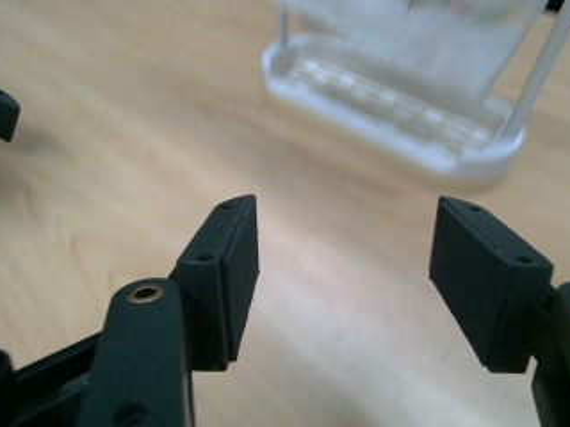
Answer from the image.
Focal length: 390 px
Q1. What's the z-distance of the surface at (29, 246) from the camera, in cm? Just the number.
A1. 18.4

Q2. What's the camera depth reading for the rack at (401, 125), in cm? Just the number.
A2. 22.2

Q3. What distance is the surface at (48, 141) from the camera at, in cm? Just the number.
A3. 23.5

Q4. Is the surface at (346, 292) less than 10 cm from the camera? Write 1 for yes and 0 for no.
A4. 0

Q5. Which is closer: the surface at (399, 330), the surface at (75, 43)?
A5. surface at (399, 330)

